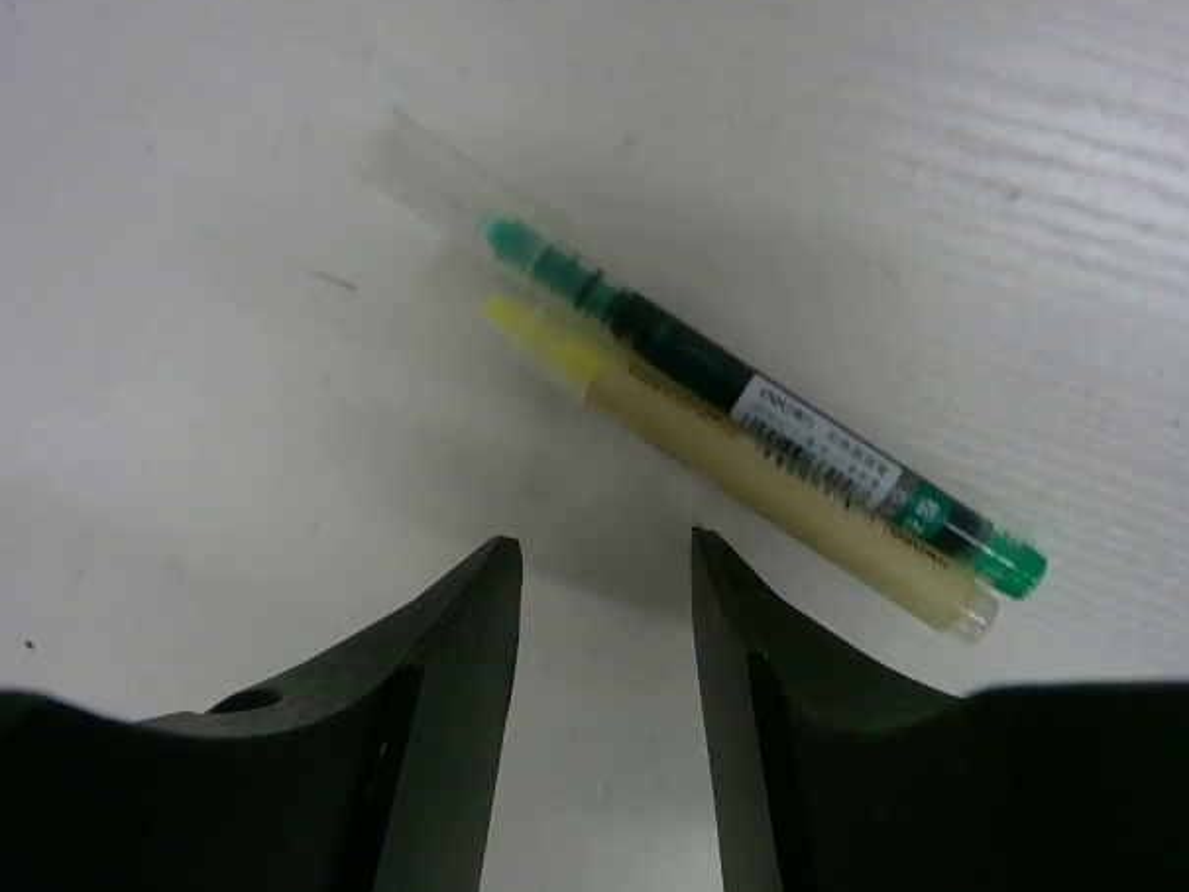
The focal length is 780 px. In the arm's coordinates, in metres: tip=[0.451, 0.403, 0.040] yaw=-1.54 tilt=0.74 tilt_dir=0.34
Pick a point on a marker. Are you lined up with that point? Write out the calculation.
Marker: pixel (849, 468)
Going straight down, the gripper lands at: (616, 539)
Error right in the picture ≈ 0.045 m
Error up in the picture ≈ 0.018 m
Picture right, in the arm's axes = (cos(yaw), sin(yaw)) = (cos(-1.54), sin(-1.54)) = (0.031, -1.000)
Picture up, in the arm's axes = (-sin(yaw), cos(yaw)) = (1.000, 0.031)
Move = error right × picture right + error up × picture up = 0.045 × (0.031, -1.000) + 0.018 × (1.000, 0.031) = (0.019, -0.044) m
Target = tip + move = (0.451, 0.403) + (0.019, -0.044) = (0.470, 0.359) m
Distance to move = √(0.019² + (-0.044)²) = 0.048 m
Lined up (within 0.02 m)? 0.048 ≥ 0.02, so no
